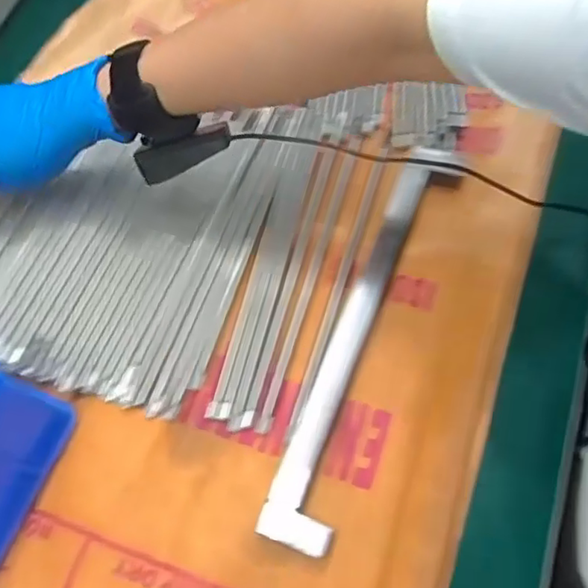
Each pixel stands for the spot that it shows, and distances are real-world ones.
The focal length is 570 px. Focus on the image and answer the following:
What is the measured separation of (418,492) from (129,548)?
0.656ft

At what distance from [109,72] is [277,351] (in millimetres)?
227

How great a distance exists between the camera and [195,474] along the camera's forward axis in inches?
16.13

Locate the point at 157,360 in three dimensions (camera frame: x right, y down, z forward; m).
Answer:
(-0.104, 0.051, 0.440)

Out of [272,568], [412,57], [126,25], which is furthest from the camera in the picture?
[126,25]

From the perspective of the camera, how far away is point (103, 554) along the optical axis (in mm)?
390

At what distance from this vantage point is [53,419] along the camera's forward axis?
0.405 metres

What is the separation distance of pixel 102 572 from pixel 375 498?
190mm

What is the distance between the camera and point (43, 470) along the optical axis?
411mm

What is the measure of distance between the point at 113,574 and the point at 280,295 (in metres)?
0.229

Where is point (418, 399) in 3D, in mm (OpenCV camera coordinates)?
(91, 77, 418)

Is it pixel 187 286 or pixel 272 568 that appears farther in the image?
pixel 187 286

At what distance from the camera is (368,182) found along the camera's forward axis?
46.6cm

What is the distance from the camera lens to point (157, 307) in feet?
1.510

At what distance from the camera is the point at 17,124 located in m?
0.409

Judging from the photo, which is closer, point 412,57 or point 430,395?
point 412,57

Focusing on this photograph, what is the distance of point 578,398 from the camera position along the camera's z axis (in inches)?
15.58

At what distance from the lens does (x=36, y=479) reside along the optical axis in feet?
1.338

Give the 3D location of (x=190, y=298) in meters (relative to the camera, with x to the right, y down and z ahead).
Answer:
(-0.084, 0.003, 0.464)

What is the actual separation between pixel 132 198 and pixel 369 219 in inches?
7.94

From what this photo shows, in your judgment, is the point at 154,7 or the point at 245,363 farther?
the point at 154,7

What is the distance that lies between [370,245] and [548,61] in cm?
21.8

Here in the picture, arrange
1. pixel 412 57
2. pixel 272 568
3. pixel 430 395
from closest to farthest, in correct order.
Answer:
1. pixel 412 57
2. pixel 272 568
3. pixel 430 395
